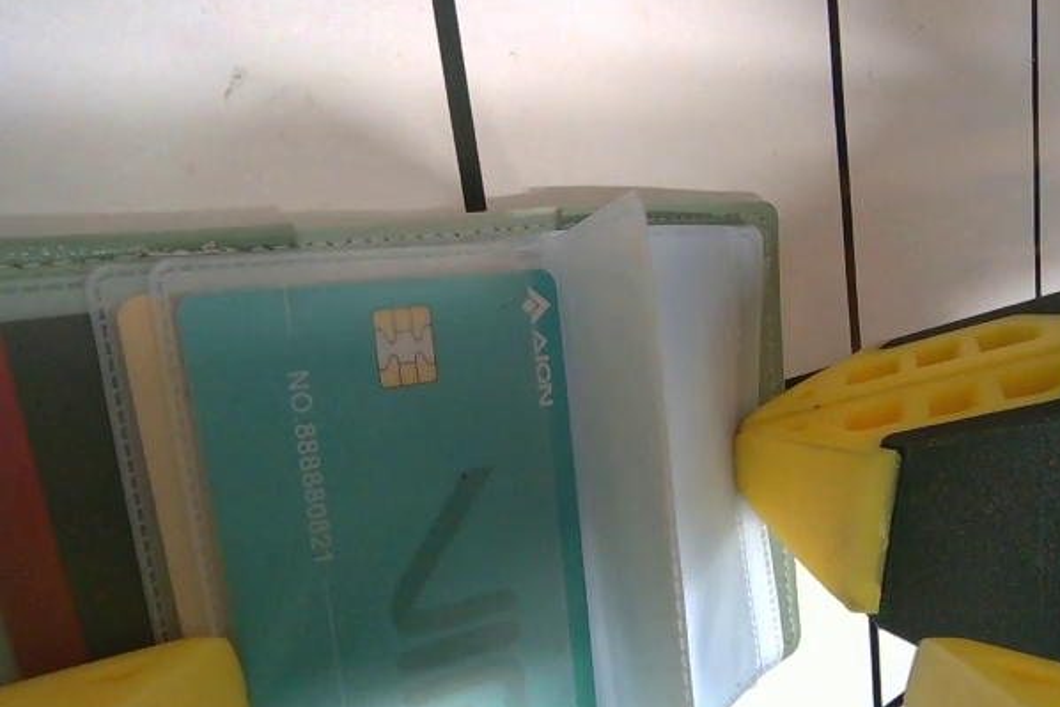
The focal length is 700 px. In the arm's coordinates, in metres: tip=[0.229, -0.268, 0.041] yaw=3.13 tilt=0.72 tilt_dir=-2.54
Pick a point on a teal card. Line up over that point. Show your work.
Teal card: at (410, 537)
Where the gripper would land: (490, 619)
Error right in the picture: about -0.013 m
Error up in the picture: about 0.016 m
Picture right, in the arm's axes = (cos(yaw), sin(yaw)) = (cos(3.13), sin(3.13)) = (-1.000, 0.012)
Picture up, in the arm's axes = (-sin(yaw), cos(yaw)) = (-0.012, -1.000)
Move = error right * picture right + error up * picture up = -0.013 * (-1.000, 0.012) + 0.016 * (-0.012, -1.000) = (0.013, -0.016) m
Target = tip + move = (0.229, -0.268) + (0.013, -0.016) = (0.242, -0.284) m
Length of the move = sqrt(0.013^2 + (-0.016)^2) = 0.021 m
Lined up already (within 0.02 m)? 0.021 >= 0.02, so no
